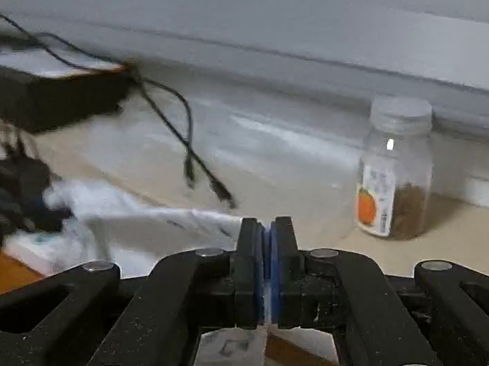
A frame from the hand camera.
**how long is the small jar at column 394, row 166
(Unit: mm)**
86 mm

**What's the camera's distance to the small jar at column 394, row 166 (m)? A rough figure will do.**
0.29 m

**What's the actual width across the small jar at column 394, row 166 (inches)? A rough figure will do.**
2 in

